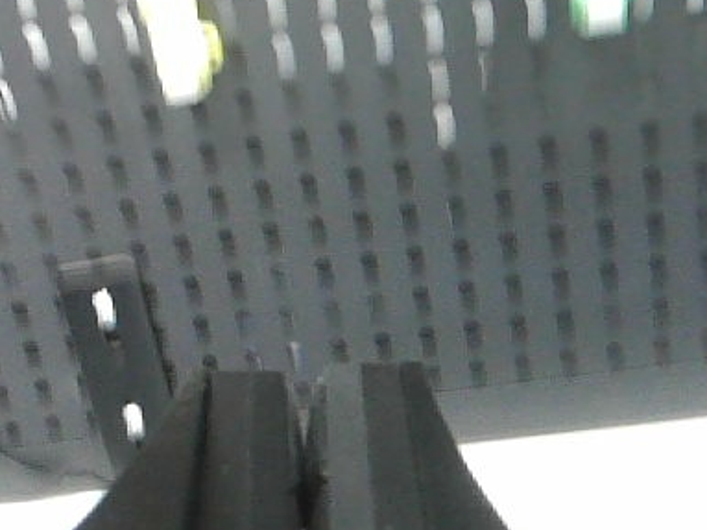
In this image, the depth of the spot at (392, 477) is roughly 3.5 inches.
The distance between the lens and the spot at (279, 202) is 12.2 inches.
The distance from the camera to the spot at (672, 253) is 12.4 inches.
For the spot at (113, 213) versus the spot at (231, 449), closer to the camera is the spot at (231, 449).
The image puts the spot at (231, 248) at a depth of 12.5 inches.
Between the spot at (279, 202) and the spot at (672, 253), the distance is 5.3 inches.
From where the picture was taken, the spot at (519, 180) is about 12.0 inches away.
